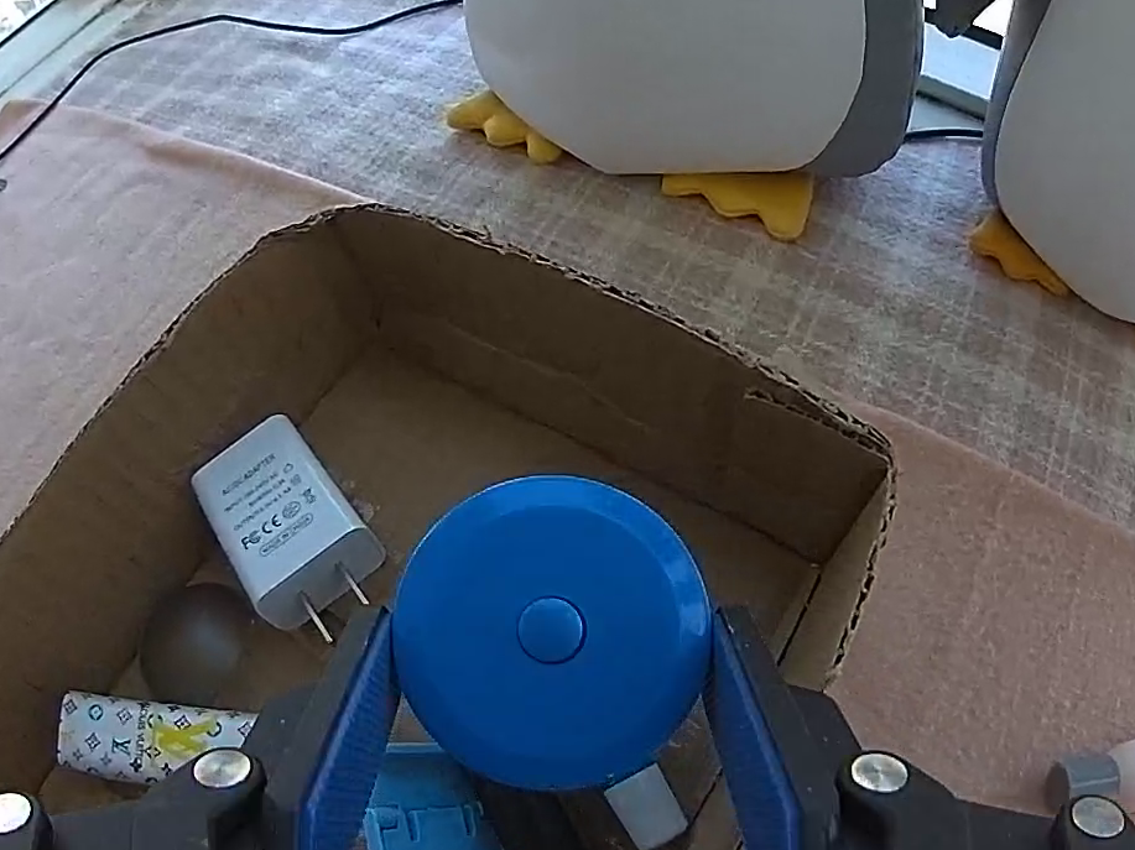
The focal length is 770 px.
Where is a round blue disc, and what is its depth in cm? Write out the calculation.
Position in the image: (547, 614)
Opposite edges: (392, 633), (709, 633)
Span in the image = 709 - 392 = 317 px
Real span: about 4.7 cm
Distance = focal length * real span / span in the image = 770 * 4.7 / 317 = 11.4 cm
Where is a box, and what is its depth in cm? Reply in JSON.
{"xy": [437, 363], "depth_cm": 23.2}
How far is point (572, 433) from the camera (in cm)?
21.7
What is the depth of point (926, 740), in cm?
16.9
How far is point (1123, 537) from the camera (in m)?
0.18
